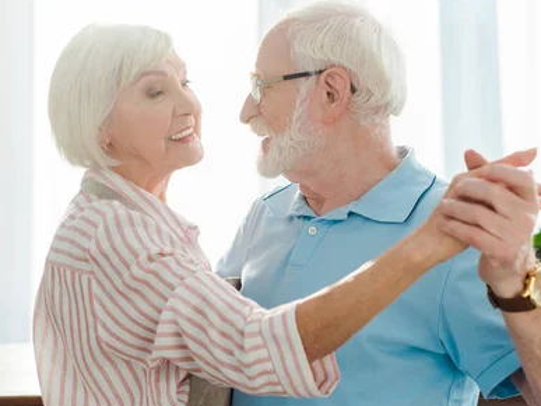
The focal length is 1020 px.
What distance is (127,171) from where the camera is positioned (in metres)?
1.47

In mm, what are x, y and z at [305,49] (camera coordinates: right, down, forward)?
(60, -262, 1741)

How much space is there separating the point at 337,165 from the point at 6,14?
259cm

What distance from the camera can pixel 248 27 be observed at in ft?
14.0

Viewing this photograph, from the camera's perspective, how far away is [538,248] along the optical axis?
3704 millimetres

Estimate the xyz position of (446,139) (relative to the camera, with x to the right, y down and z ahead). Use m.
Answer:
(0.78, -0.28, 4.50)

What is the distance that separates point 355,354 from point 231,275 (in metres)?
0.39

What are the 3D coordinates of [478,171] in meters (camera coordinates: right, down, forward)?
(0.26, -0.04, 1.25)

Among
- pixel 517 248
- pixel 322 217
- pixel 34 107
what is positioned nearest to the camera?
pixel 517 248

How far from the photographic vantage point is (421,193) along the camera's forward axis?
1622 mm

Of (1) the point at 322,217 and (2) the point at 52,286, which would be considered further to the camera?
(1) the point at 322,217

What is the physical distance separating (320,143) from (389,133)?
14 cm

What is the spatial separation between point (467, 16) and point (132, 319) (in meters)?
3.59

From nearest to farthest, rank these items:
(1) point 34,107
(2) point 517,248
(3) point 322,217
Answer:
(2) point 517,248 → (3) point 322,217 → (1) point 34,107

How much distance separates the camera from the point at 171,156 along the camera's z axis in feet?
4.86

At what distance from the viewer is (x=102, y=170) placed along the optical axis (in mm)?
1437

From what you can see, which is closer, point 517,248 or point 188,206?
point 517,248

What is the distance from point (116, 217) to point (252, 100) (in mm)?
582

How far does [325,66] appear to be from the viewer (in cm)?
174

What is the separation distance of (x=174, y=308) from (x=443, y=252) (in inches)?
12.9

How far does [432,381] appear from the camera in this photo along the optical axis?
59.2 inches

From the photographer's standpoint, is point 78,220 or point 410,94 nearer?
point 78,220

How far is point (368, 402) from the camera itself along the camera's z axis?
148 cm
